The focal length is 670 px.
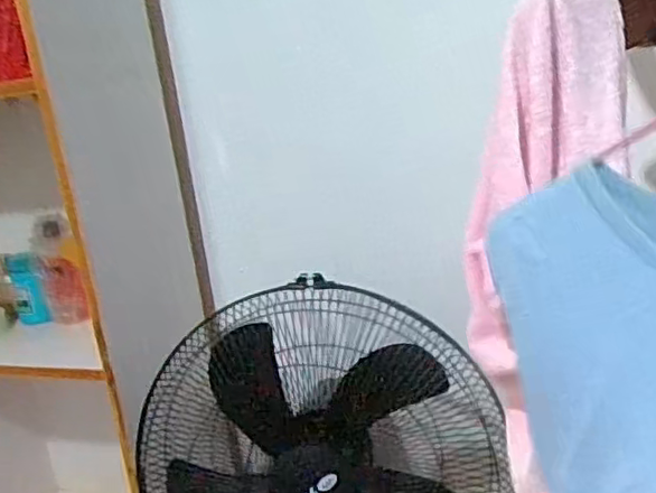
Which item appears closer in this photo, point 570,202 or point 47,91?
point 570,202

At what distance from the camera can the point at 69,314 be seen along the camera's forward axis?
1.080 m

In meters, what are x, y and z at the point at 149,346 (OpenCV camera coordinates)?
(-0.251, 0.141, 0.939)

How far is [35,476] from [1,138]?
0.634 meters

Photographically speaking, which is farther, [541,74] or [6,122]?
[6,122]

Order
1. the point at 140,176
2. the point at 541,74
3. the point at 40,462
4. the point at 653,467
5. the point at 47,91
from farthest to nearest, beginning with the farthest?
the point at 40,462 > the point at 140,176 > the point at 47,91 > the point at 541,74 > the point at 653,467

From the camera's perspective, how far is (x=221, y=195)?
42.62 inches

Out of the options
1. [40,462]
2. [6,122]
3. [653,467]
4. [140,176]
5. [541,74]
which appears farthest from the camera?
[40,462]

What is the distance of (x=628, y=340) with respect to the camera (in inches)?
13.12

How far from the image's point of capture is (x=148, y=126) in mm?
930

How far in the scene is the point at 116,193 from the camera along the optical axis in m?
0.876

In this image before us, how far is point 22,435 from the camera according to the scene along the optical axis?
124.0 centimetres

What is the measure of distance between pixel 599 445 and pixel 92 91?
2.311ft

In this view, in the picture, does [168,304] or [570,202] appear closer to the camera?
[570,202]

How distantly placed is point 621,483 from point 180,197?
2.583 ft

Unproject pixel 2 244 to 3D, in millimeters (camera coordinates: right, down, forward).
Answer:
(-558, -3, 1141)

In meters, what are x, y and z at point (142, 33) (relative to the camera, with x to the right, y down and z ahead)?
(-0.253, -0.291, 0.921)

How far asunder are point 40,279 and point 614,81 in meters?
0.911

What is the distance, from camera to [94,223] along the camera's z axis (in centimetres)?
83.9

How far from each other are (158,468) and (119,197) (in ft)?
1.138

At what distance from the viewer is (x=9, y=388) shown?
1.201 m

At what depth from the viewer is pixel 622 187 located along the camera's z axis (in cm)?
34.4

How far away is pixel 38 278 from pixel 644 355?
3.166 feet
